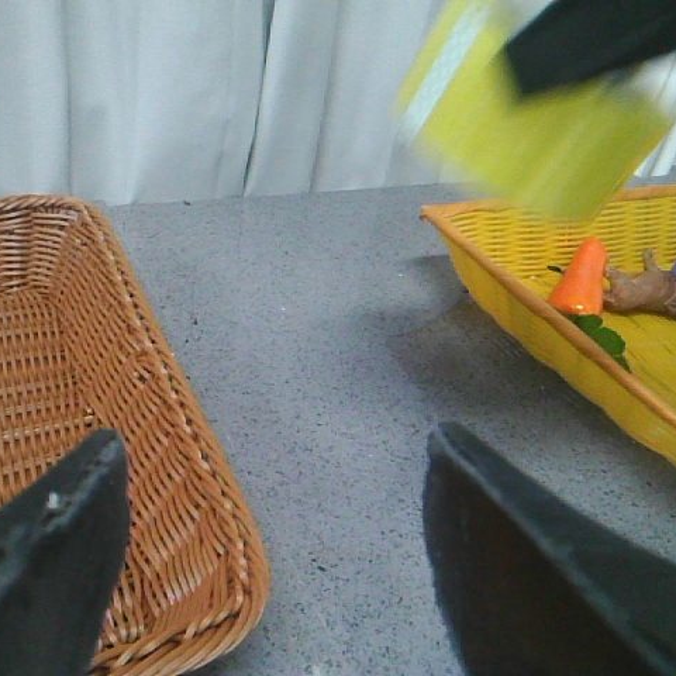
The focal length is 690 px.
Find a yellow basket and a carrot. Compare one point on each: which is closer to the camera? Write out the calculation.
Yellow basket: at (664, 416), depth ≈ 38.3 cm
Carrot: at (576, 295), depth ≈ 51.8 cm
Comparison: 38.3 < 51.8
Closer to the camera: yellow basket
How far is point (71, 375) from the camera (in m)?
0.411
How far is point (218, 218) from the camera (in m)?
0.633
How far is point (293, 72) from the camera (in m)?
0.612
